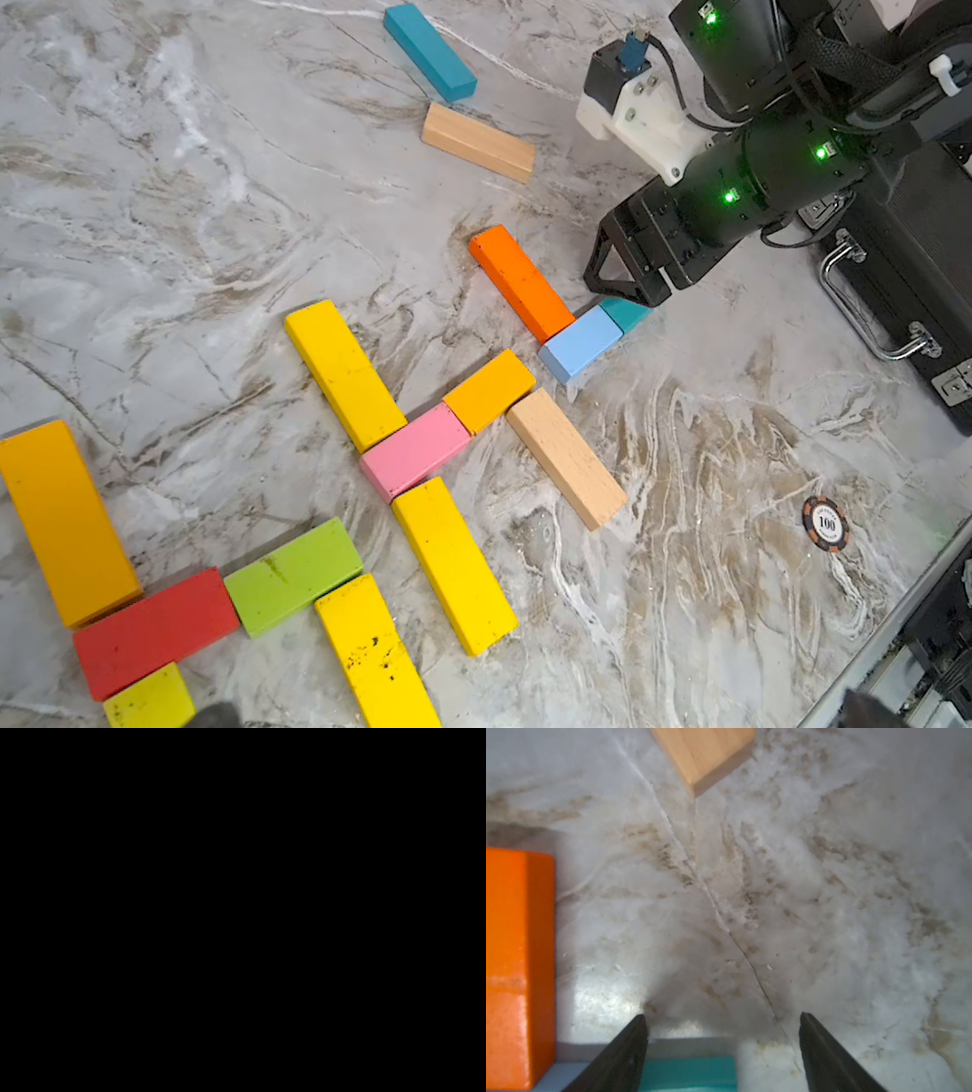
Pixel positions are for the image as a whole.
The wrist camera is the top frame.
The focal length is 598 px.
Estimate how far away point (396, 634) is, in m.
0.304
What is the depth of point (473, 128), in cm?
47.7
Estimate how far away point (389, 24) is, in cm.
50.3
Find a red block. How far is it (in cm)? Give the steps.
Pixel: (154, 632)
Edge pixels: (138, 601), (170, 662)
Apparent size = sqrt((170 - 138)^2 + (662 - 601)^2) = 69 px
Real size: about 3.0 cm
Depth = focal length * real size / apparent size = 598 * 3.0 / 69 = 26.0 cm
